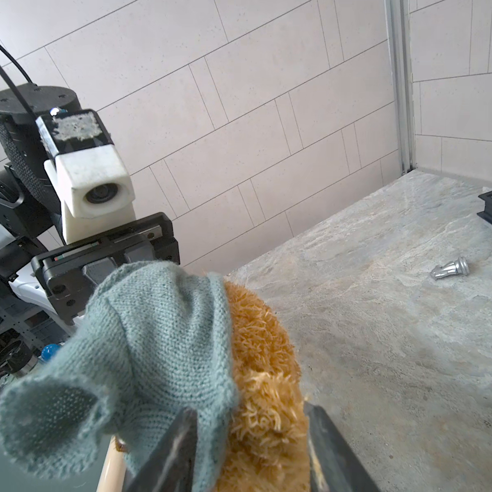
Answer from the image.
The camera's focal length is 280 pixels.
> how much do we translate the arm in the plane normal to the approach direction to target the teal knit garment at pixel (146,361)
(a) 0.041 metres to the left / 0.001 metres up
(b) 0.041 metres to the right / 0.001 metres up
a
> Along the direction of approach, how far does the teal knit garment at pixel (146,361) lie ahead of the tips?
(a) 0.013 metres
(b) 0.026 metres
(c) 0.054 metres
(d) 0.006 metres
b
